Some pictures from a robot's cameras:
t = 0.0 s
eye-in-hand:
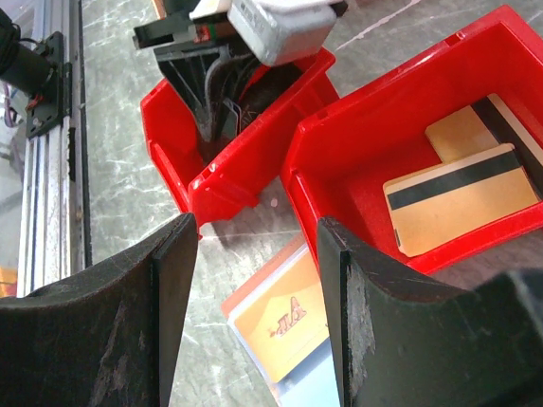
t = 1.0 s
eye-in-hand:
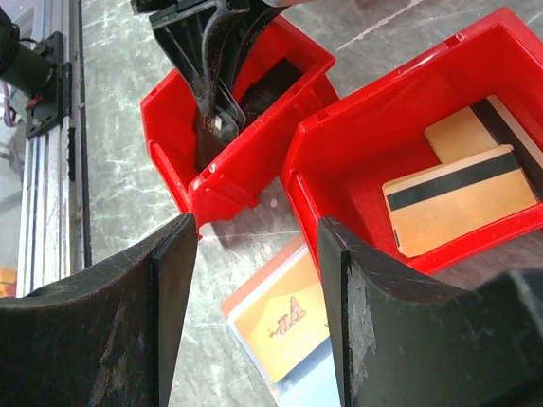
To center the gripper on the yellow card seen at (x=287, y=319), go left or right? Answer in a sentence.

That's right.

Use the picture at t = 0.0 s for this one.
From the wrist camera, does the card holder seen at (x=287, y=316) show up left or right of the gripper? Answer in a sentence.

That's right.

